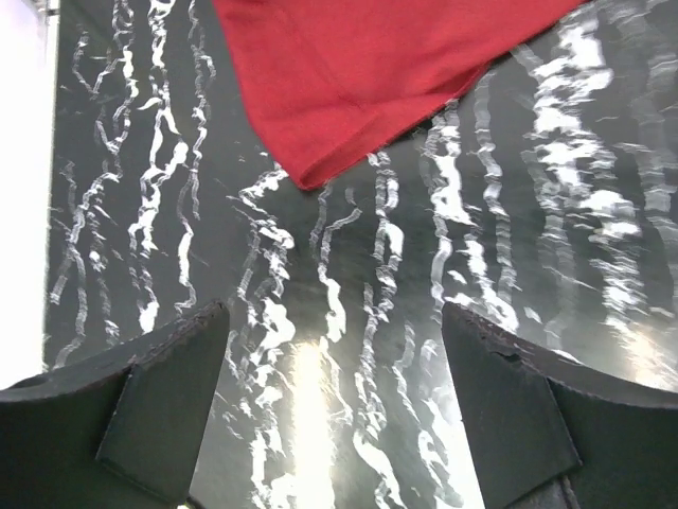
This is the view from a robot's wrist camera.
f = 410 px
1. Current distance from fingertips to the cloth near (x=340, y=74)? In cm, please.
30.9cm.
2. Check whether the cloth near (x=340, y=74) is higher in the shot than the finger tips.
Yes.
